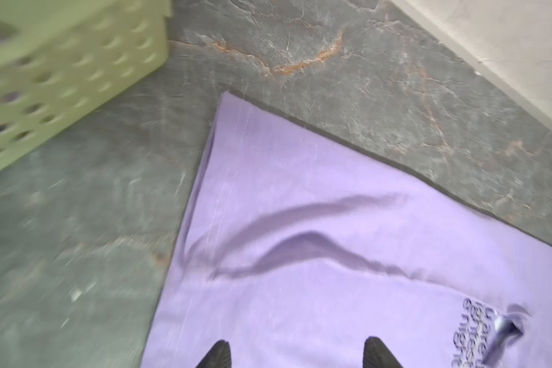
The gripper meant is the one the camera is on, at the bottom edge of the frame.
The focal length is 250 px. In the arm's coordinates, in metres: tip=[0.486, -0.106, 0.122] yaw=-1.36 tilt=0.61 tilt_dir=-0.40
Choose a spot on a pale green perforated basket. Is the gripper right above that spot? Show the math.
Pale green perforated basket: at (37, 77)
Where the gripper would land: (243, 288)
Error right in the picture ≈ -0.096 m
Error up in the picture ≈ 0.103 m
Picture right, in the arm's axes = (cos(yaw), sin(yaw)) = (cos(-1.36), sin(-1.36)) = (0.209, -0.978)
Picture up, in the arm's axes = (-sin(yaw), cos(yaw)) = (0.978, 0.209)
Move = error right × picture right + error up × picture up = -0.096 × (0.209, -0.978) + 0.103 × (0.978, 0.209) = (0.081, 0.115) m
Target = tip + move = (0.486, -0.106) + (0.081, 0.115) = (0.567, 0.009) m
Length of the move = √(0.081² + 0.115²) = 0.141 m
Lined up (within 0.02 m)? 0.141 ≥ 0.02, so no
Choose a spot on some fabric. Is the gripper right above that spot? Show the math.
Fabric: at (309, 253)
Where the gripper would land: (243, 288)
Error right in the picture ≈ 0.055 m
Error up in the picture ≈ 0.023 m
Picture right, in the arm's axes = (cos(yaw), sin(yaw)) = (cos(-1.36), sin(-1.36)) = (0.209, -0.978)
Picture up, in the arm's axes = (-sin(yaw), cos(yaw)) = (0.978, 0.209)
Move = error right × picture right + error up × picture up = 0.055 × (0.209, -0.978) + 0.023 × (0.978, 0.209) = (0.034, -0.049) m
Target = tip + move = (0.486, -0.106) + (0.034, -0.049) = (0.520, -0.155) m
Length of the move = √(0.034² + (-0.049)²) = 0.060 m
Lined up (within 0.02 m)? 0.060 ≥ 0.02, so no
